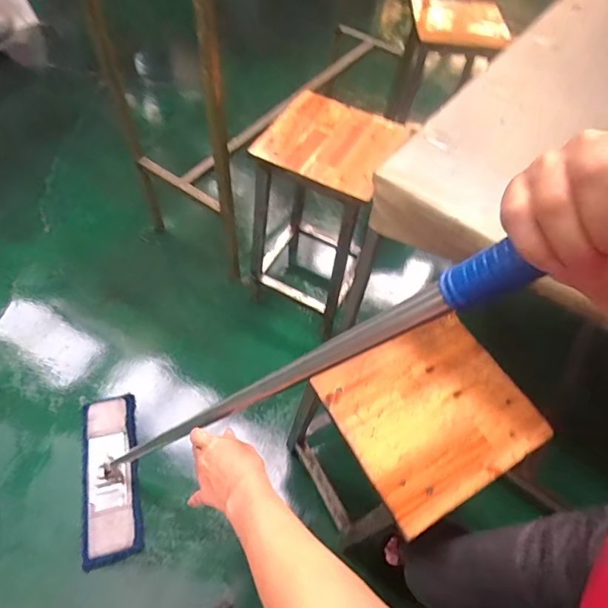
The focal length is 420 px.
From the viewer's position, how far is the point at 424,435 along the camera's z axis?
2.120ft

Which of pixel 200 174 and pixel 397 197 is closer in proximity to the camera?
pixel 397 197

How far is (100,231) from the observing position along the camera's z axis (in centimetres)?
165.1

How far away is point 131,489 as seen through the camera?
111.4 centimetres

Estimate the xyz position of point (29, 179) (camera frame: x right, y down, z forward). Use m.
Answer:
(-1.013, -0.461, 1.549)

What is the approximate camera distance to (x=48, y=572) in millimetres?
1004

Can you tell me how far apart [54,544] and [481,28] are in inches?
76.68

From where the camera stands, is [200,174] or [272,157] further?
[200,174]

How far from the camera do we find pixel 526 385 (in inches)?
40.88

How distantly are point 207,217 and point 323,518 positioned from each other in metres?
1.077

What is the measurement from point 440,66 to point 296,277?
1.249 metres

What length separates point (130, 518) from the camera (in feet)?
3.556

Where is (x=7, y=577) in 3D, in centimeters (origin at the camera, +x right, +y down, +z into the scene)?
(-70.0, 64.4, 98.7)

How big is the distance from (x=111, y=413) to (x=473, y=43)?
60.67 inches

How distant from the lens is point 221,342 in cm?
142.1

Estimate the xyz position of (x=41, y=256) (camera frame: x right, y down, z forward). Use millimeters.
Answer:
(-976, -177, 1559)

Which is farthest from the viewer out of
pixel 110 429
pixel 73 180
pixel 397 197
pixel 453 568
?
pixel 73 180

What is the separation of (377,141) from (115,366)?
102.8 centimetres

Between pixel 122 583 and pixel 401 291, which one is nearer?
pixel 122 583

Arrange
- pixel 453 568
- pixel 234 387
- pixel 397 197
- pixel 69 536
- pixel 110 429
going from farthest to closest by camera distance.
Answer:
pixel 234 387 > pixel 110 429 > pixel 69 536 > pixel 397 197 > pixel 453 568

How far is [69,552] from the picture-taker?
40.44 inches

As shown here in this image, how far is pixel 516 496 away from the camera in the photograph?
3.425 ft

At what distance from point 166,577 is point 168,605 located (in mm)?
59
